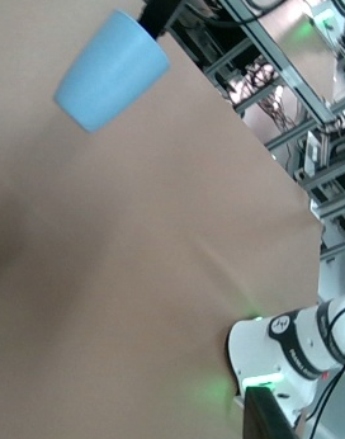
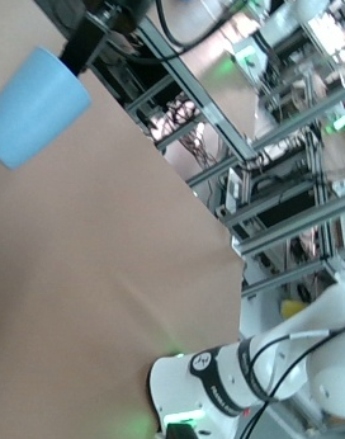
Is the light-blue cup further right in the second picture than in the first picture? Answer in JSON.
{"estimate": "no"}
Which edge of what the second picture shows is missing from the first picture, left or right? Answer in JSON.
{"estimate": "right"}
